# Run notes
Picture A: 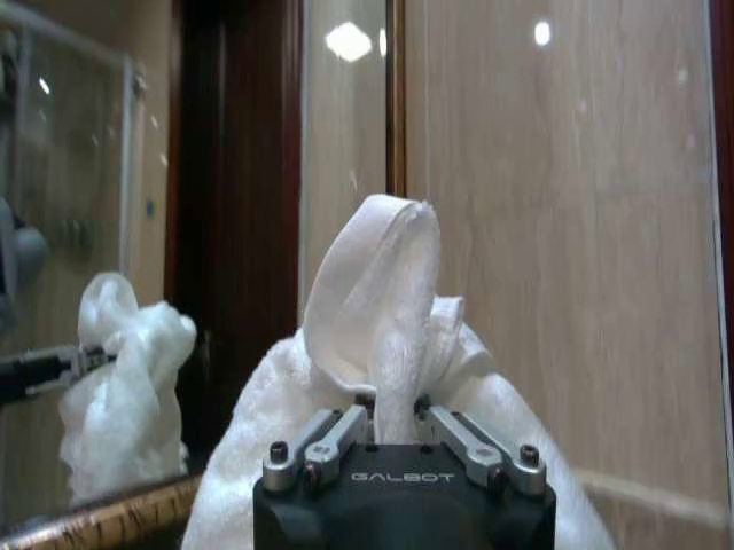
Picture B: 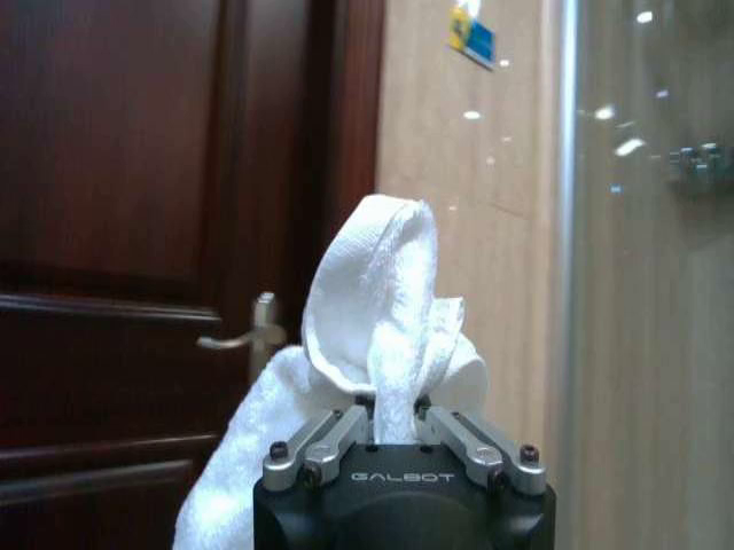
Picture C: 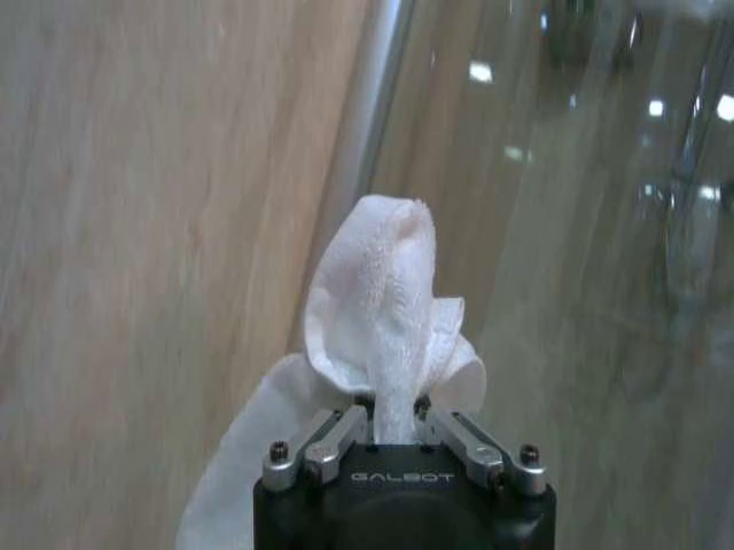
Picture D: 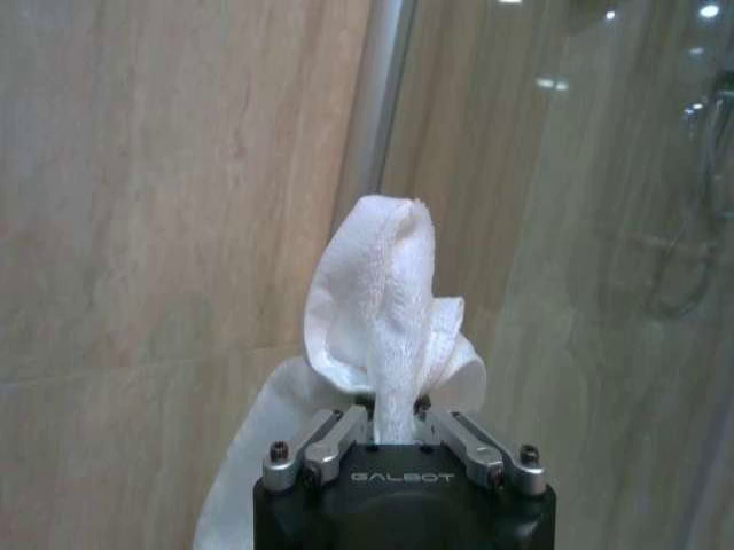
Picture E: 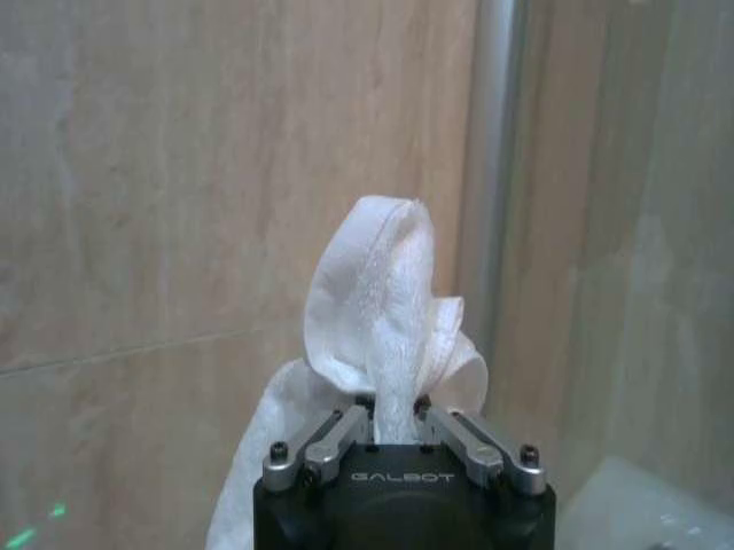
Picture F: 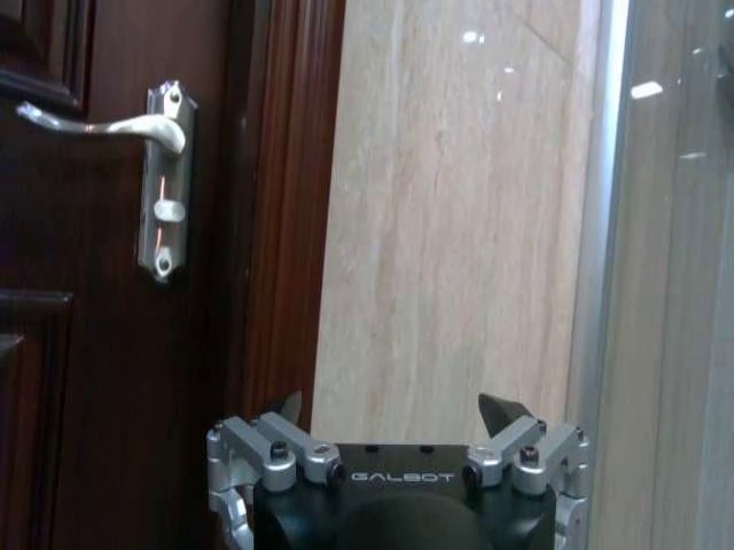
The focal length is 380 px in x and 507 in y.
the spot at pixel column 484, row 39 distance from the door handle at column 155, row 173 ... 41cm
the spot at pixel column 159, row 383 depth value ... 39cm
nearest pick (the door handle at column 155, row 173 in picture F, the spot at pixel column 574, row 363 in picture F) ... the door handle at column 155, row 173 in picture F
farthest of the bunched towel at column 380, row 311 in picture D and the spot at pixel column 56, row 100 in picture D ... the spot at pixel column 56, row 100 in picture D
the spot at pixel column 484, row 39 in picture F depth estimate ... 48cm
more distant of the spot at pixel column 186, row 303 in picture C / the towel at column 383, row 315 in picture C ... the spot at pixel column 186, row 303 in picture C
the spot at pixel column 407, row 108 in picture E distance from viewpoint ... 36cm
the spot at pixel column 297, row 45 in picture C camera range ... 37cm
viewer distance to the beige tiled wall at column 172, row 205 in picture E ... 24cm
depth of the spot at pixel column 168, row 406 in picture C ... 33cm
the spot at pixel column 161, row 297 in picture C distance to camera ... 31cm
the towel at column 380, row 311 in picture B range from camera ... 18cm
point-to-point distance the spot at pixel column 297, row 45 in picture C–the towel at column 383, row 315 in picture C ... 28cm
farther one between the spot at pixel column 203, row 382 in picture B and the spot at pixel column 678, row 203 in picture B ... the spot at pixel column 678, row 203 in picture B
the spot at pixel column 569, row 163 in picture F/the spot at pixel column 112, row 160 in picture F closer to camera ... the spot at pixel column 112, row 160 in picture F
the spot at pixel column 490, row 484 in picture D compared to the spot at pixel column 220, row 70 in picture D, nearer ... the spot at pixel column 490, row 484 in picture D
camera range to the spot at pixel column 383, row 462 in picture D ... 14cm
